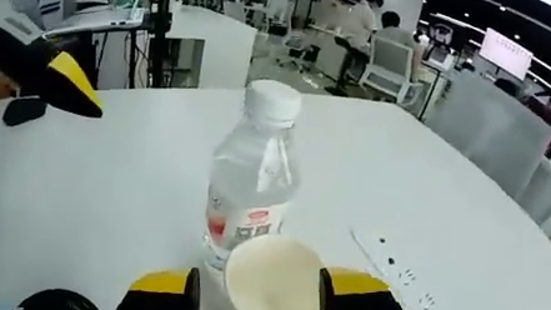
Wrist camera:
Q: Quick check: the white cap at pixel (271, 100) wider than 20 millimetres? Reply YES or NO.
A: YES
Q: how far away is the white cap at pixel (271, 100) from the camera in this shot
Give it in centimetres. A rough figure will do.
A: I'd estimate 15 centimetres.
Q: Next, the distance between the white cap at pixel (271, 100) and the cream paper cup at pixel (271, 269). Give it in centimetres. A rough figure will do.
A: That's roughly 11 centimetres.
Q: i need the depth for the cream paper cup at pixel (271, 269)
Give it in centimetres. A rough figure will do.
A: It's roughly 16 centimetres from the lens.
